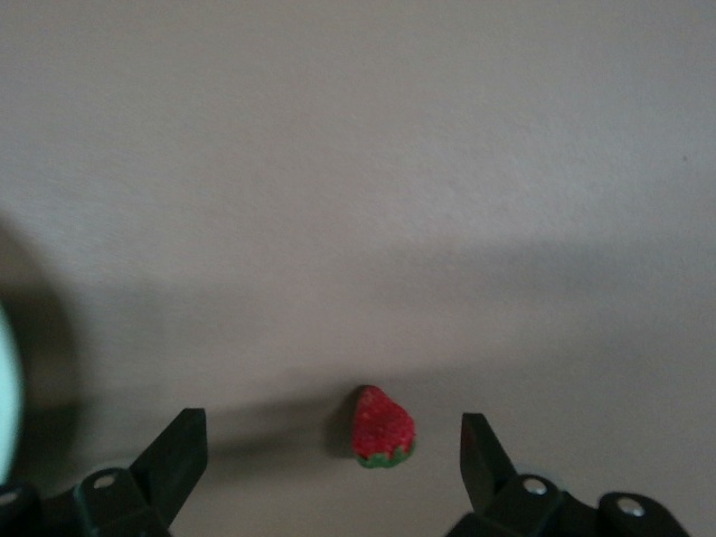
1. Where along the depth axis is the surface at (267, 39), counting from the camera? [cm] Number only.
20.3
2. Quick one: depth of the surface at (628, 237)? [cm] Number only.
23.4
3. Let me know the depth of the surface at (8, 363). [cm] Number only.
16.8
4. distance camera the surface at (176, 67)
[cm] Number only.
19.8
5. Say the depth of the surface at (545, 237). [cm] Number only.
22.7
6. distance camera the surface at (589, 258)
[cm] Number only.
23.1
